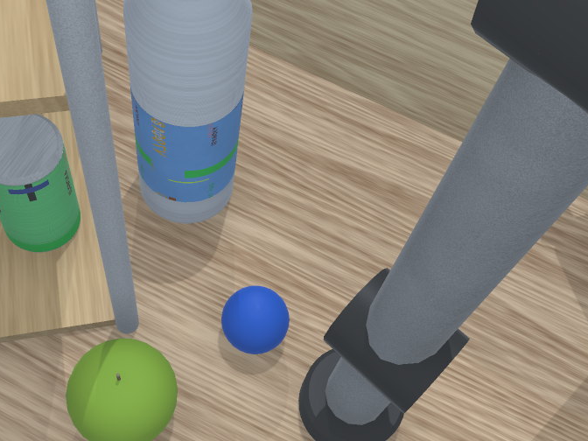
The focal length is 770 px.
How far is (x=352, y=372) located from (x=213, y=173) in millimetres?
213

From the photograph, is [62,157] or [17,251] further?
[17,251]

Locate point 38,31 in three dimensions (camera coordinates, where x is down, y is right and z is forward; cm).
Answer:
(-9.7, -13.1, 39.1)

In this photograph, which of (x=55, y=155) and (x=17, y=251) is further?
(x=17, y=251)

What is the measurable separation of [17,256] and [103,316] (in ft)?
0.307

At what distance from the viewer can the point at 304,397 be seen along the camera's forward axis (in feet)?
2.014

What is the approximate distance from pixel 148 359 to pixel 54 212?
0.144 metres

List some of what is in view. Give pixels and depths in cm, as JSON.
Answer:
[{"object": "can", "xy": [28, 180], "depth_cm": 56.1}, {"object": "ball", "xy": [255, 319], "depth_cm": 61.5}]

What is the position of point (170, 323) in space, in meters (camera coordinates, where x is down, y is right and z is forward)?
(0.088, -0.107, 0.662)

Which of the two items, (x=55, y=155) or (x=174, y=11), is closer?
(x=174, y=11)

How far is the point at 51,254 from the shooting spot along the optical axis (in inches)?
26.15

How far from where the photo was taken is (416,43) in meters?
0.973

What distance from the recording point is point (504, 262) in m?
0.338

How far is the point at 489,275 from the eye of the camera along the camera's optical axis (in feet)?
1.146

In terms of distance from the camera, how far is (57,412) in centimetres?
61.5

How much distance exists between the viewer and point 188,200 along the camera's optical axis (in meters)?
0.672

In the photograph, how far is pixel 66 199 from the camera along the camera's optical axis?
24.39 inches

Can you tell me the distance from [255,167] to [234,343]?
0.632 feet
